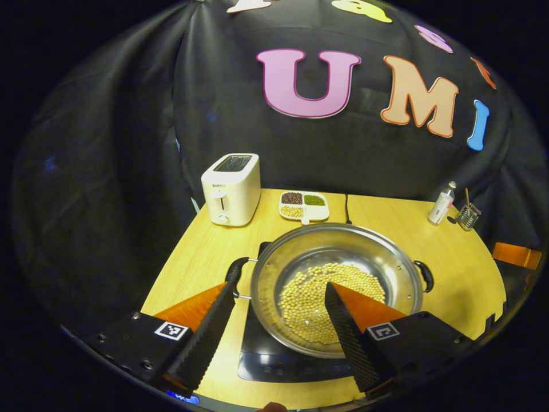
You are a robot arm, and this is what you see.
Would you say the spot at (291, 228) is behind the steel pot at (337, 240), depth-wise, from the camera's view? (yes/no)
yes
